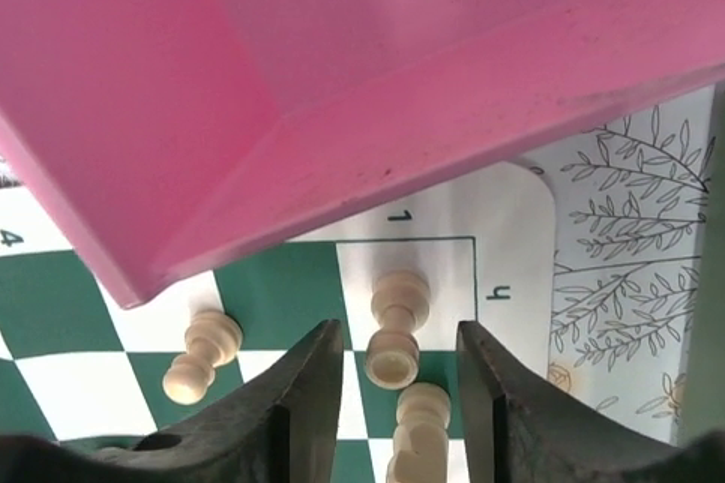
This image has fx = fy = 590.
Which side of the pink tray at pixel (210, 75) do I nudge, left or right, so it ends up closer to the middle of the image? Left.
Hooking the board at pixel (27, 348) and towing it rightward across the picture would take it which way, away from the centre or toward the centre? Toward the centre.
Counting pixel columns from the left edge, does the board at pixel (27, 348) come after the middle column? No.
